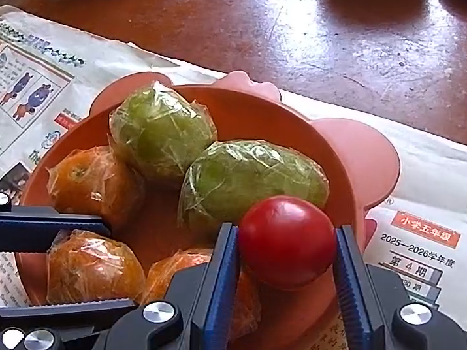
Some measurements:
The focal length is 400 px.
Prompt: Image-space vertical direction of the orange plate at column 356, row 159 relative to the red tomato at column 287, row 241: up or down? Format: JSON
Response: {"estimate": "up"}

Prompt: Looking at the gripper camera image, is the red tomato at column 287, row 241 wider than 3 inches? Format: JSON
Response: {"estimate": false}

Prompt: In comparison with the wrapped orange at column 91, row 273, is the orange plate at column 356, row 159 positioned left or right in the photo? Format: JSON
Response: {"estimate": "right"}

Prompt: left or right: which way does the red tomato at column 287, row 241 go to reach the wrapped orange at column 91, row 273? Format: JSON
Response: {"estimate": "left"}

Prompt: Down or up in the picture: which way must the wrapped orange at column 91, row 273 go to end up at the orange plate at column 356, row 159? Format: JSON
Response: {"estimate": "up"}

